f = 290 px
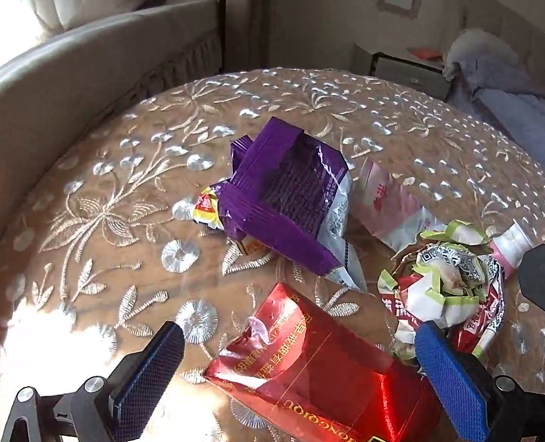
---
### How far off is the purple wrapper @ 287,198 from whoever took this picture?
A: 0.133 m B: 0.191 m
A

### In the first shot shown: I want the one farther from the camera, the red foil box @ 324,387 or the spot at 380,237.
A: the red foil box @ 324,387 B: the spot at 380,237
B

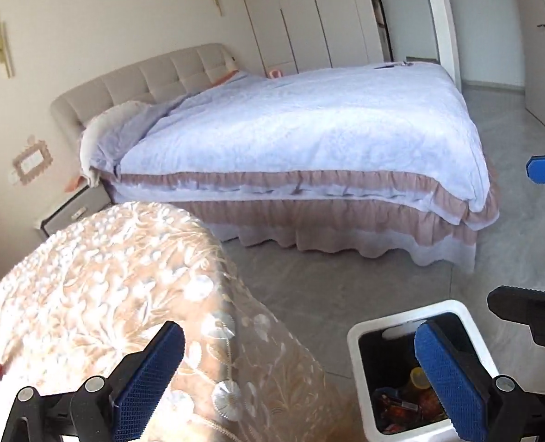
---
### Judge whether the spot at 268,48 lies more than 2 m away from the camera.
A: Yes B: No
A

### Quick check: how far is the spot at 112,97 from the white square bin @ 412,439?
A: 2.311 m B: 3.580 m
A

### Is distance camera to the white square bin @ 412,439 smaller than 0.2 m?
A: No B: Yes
A

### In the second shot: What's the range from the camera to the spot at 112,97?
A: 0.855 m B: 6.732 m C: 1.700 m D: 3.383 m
C

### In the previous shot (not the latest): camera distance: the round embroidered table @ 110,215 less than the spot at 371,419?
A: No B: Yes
A

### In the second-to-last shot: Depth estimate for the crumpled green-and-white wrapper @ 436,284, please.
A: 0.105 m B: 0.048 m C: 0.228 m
A

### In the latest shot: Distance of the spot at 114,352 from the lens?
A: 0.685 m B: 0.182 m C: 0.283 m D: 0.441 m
B

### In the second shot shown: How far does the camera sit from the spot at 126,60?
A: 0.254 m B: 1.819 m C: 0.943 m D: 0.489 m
B

